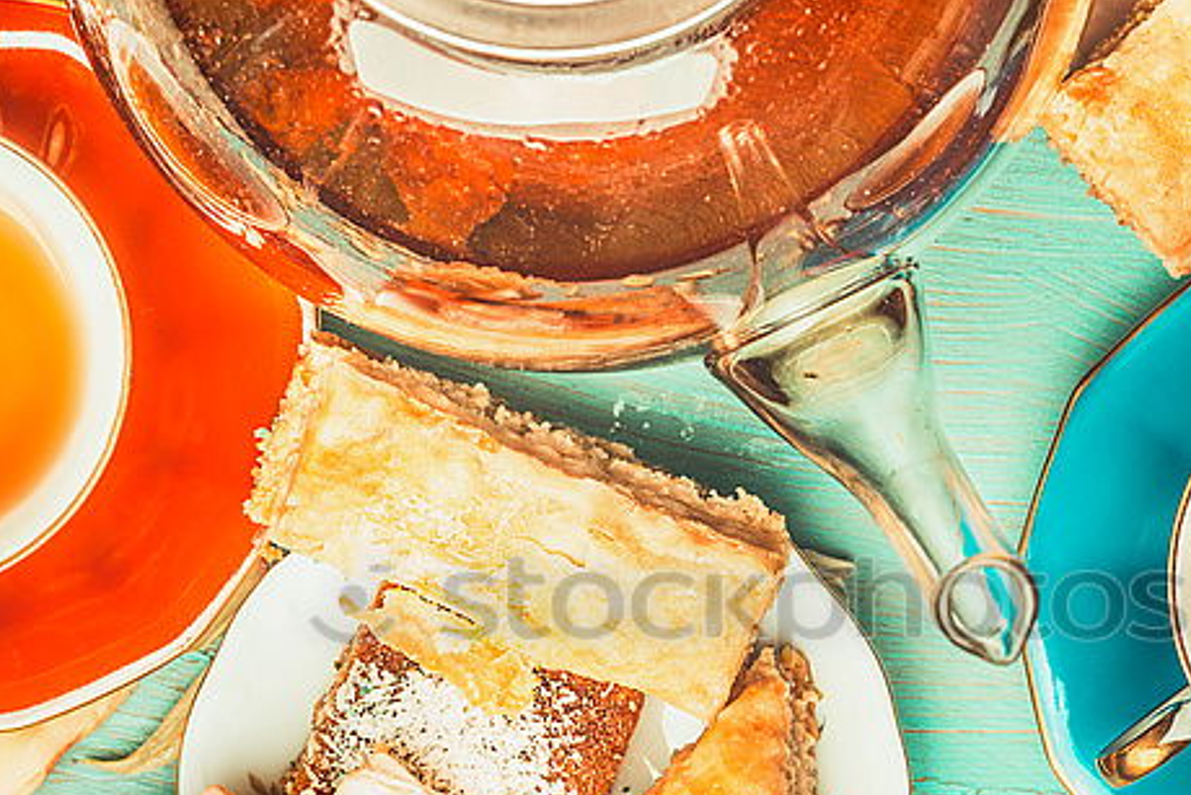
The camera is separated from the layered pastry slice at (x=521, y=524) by 44.7 centimeters.
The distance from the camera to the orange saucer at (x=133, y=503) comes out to 44.2 centimeters.
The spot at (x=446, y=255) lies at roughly 33.9 centimeters from the camera.
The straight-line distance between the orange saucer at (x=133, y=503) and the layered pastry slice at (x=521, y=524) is 7.6 centimeters.
